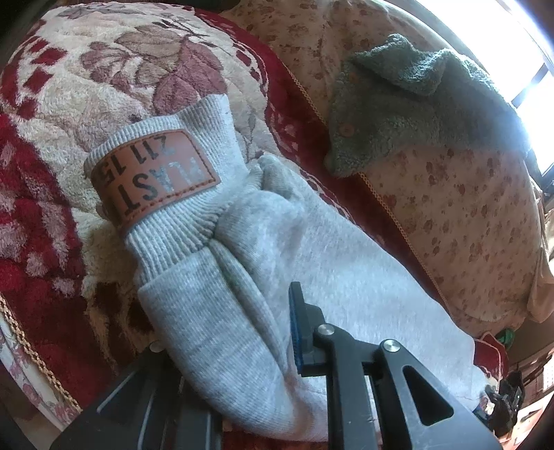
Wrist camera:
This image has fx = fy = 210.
Prompt: Measured from the camera, is the point at column 203, row 282 farther than the point at column 208, row 89?
Response: no

Prompt: How far is the point at column 208, row 89 to the point at column 203, row 282 (meters)? A rough figure will do.
Response: Approximately 0.22 m.

Prompt: Can you tell me whether the point at column 411, row 80 or the point at column 125, row 349 is closer to the camera?
Response: The closer one is the point at column 125, row 349.

Prompt: Can you measure the point at column 163, row 382 to the point at column 125, row 349 (meters)? A rough figure will do.
Response: Best guess: 0.06 m.

Prompt: How far off is the point at column 142, row 201 from whoever took this picture (meters)? A rough figure will do.
Response: About 0.07 m from the camera.

